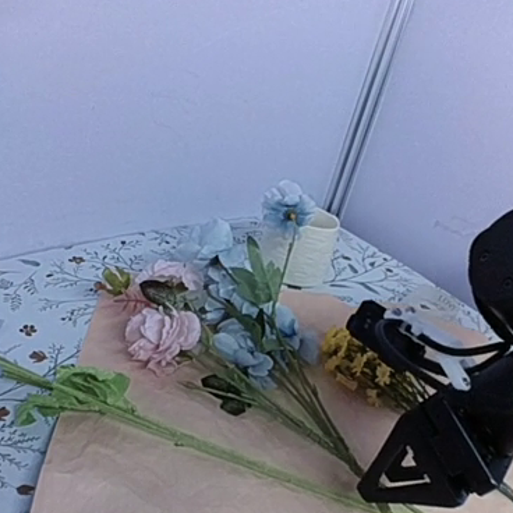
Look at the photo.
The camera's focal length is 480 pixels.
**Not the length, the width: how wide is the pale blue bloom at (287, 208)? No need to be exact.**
54 millimeters

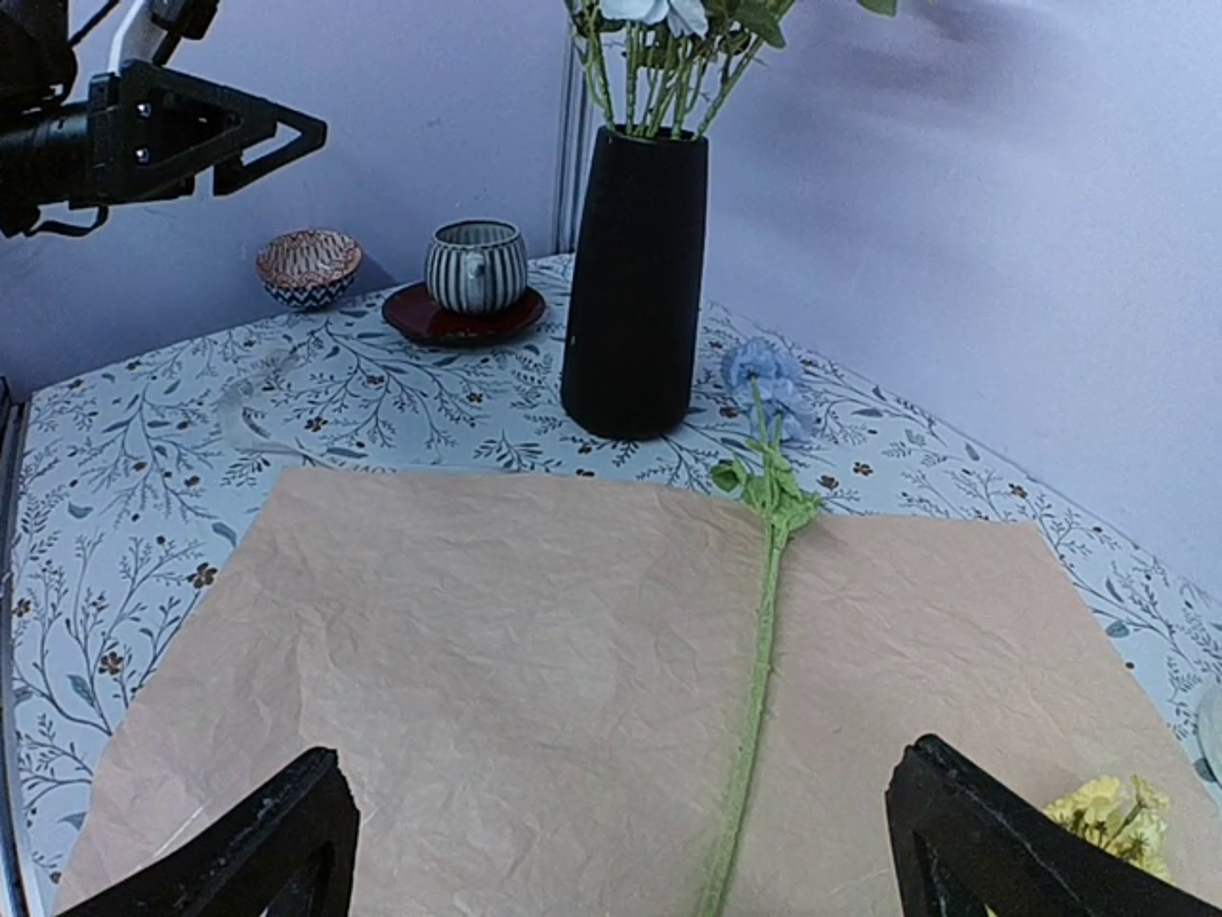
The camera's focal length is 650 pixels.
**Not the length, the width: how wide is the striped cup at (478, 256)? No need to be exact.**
94 millimeters

